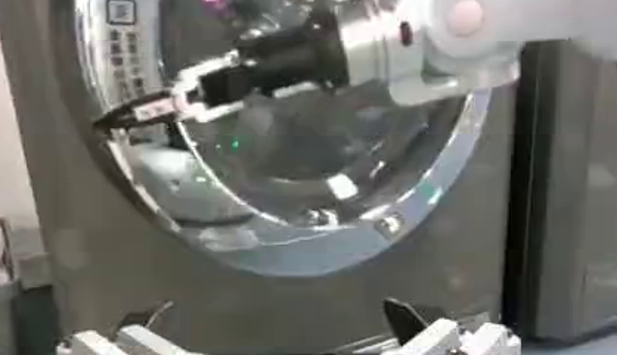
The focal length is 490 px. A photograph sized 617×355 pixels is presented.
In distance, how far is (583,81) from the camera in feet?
2.529

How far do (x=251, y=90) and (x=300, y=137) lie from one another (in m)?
0.219

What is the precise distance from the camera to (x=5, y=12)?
1.483ft

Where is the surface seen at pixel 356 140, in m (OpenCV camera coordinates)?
(0.059, -0.046, 0.633)

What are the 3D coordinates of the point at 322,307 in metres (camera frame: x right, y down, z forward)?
(0.017, 0.175, 0.654)

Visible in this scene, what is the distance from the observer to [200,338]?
59.1cm

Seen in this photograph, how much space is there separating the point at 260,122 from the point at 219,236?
0.489ft

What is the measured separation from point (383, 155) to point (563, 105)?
12.78 inches

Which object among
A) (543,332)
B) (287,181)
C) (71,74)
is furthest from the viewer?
(543,332)

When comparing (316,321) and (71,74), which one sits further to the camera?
(316,321)

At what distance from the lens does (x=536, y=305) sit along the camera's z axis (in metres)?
0.875

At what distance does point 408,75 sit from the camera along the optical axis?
37.9 centimetres

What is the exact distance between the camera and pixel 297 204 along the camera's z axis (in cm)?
58.1

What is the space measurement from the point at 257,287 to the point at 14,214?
997 mm

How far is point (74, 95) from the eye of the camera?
0.444m

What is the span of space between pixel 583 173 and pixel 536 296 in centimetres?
22.5

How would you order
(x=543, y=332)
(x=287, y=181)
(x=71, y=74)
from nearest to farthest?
(x=71, y=74), (x=287, y=181), (x=543, y=332)

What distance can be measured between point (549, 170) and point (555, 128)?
6.6 centimetres

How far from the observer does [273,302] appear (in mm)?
621

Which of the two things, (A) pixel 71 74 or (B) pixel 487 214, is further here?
(B) pixel 487 214

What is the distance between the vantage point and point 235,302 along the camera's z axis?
1.964ft

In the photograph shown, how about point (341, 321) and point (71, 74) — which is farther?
point (341, 321)

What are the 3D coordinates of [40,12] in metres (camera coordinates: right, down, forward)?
(-0.258, -0.159, 0.447)
